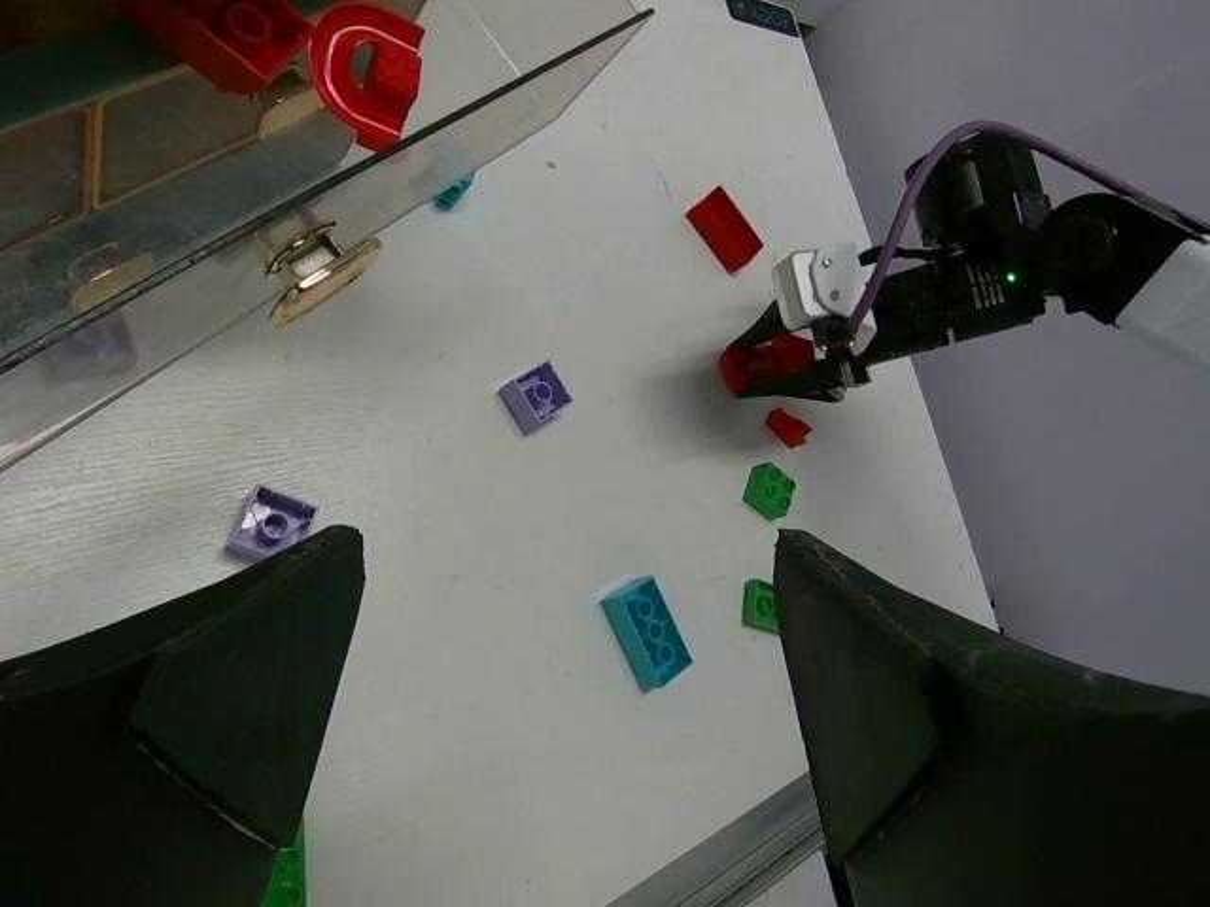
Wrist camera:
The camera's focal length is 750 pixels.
The location of the small green brick located at (770, 490): how do I move the red lego located at (715, 218) there, using the camera's left/right, up/down and forward/back?
Answer:
35 mm to the right / 221 mm down / 37 mm back
Is the width of the small green brick located at (770, 490) too great for fingers that open to 20 mm? Answer yes or no.
Answer:
Yes
